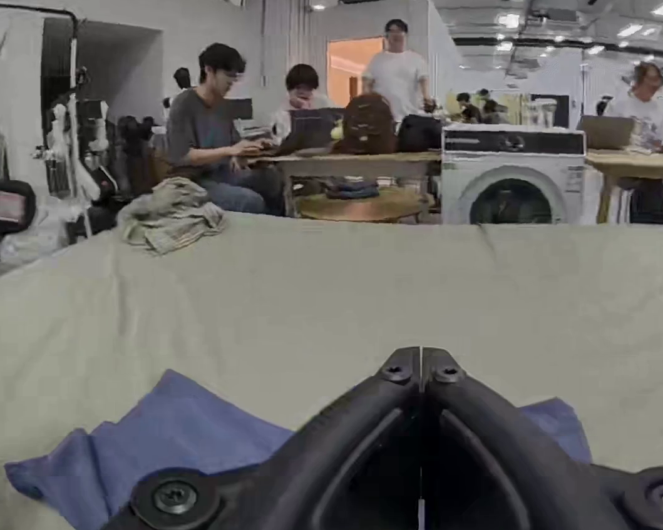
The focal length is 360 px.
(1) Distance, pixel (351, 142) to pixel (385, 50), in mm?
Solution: 1853 millimeters
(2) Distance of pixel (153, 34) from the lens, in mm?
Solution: 4082 millimeters
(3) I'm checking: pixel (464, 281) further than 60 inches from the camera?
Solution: no
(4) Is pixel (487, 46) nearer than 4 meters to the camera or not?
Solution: no
